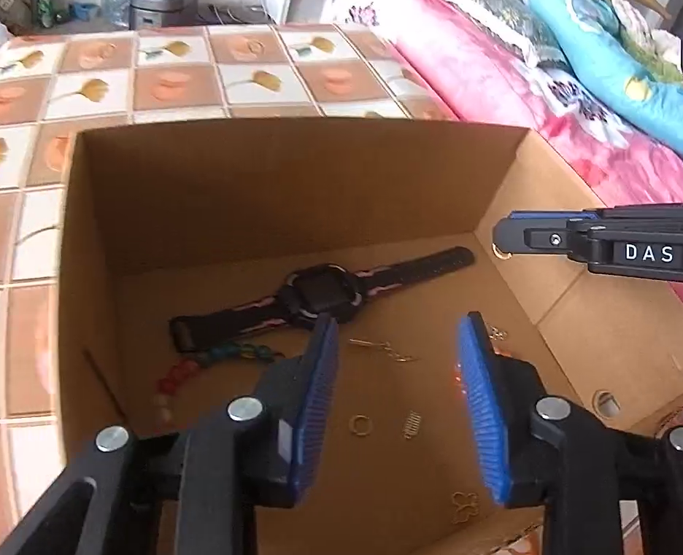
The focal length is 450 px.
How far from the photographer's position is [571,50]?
62.8 centimetres

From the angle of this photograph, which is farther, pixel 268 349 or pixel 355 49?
pixel 355 49

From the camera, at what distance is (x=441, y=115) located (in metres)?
0.489

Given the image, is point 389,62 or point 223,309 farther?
point 389,62

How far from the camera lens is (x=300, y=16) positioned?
1735mm

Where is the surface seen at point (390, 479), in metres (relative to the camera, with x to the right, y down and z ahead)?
(0.024, 0.114, 0.233)

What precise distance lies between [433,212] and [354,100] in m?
0.216

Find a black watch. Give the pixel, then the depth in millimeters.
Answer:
(325, 296), 285 millimeters

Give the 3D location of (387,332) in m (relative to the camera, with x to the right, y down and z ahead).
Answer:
(0.030, 0.036, 0.295)

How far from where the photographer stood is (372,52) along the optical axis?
55.7 centimetres

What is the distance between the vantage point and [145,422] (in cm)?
22.0

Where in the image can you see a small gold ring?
[359, 424]

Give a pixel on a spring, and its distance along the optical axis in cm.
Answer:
(410, 424), 25.6 cm

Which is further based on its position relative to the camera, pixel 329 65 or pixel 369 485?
pixel 329 65

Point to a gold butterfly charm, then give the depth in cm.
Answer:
(465, 507), 22.7 cm

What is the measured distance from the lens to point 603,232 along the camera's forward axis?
15.0cm

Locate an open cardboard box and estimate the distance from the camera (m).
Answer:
(281, 176), 0.261 m

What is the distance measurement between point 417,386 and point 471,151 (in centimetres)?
16.4

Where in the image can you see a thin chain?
[387,348]

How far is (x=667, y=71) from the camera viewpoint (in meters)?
0.671

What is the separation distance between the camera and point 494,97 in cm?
51.2

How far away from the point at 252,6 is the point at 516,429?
2.186 meters

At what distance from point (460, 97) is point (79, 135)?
491 mm
